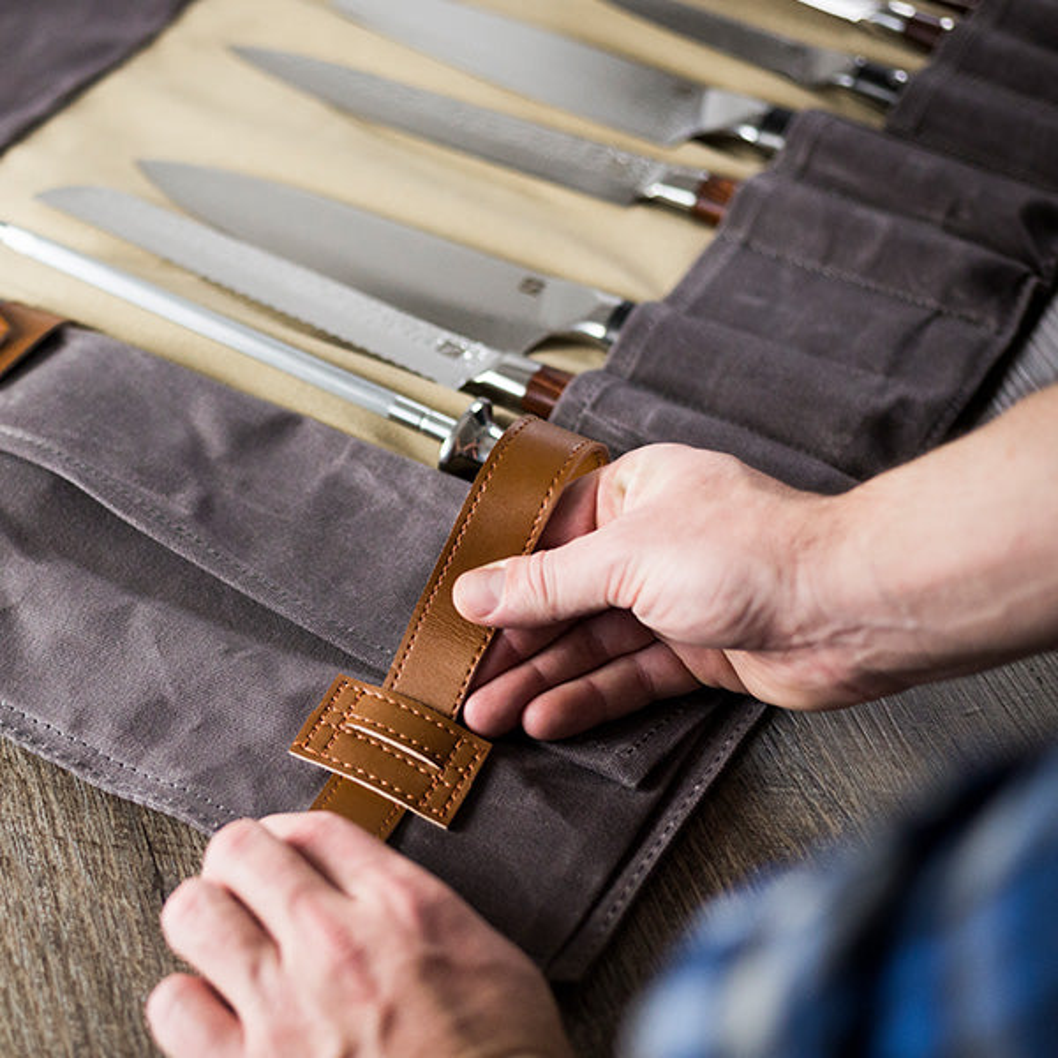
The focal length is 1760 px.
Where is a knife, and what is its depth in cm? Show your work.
Pixel: (318, 298)
Edges: (48, 193), (556, 399)
Size in the image = sqrt((556 - 48)^2 + (399 - 193)^2) = 548 px
Physical size: about 20.0 cm
Distance from the camera = focal length * physical size / size in the image = 1760 * 20.0 / 548 = 64.2 cm
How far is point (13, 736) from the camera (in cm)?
51.8
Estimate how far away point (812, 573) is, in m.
0.49
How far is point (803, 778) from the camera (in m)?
0.53
